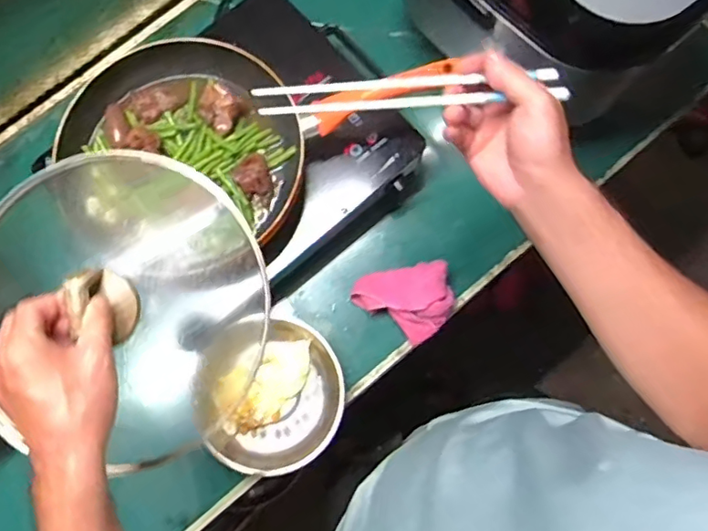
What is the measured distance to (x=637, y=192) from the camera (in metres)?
1.790

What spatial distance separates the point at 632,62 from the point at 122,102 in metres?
0.594

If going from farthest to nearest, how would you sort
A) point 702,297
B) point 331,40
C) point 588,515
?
point 331,40, point 702,297, point 588,515

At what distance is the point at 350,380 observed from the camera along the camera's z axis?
692mm

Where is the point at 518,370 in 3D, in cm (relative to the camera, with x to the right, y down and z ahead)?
(45.1, 29.0, 155.4)

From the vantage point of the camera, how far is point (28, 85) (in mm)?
764

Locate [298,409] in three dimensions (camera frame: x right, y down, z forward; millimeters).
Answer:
(-68, 175, 674)

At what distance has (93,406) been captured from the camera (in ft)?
1.248

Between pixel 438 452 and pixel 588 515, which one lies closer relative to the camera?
pixel 588 515

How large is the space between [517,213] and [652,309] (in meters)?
0.124

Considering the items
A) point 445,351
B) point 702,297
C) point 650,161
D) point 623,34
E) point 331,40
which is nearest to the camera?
point 702,297

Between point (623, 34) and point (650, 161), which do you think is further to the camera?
point (650, 161)

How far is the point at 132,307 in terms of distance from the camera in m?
0.458

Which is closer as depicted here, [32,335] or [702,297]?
[32,335]

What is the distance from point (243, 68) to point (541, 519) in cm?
58.8

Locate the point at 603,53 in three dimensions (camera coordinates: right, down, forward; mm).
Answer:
(269, -230, 616)

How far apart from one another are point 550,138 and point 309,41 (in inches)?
15.63

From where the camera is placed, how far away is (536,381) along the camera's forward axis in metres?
1.551

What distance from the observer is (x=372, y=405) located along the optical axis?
1.522 meters

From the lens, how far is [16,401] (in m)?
0.371

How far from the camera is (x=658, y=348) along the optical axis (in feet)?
1.444

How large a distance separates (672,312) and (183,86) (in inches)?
22.94

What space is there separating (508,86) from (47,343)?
391 millimetres
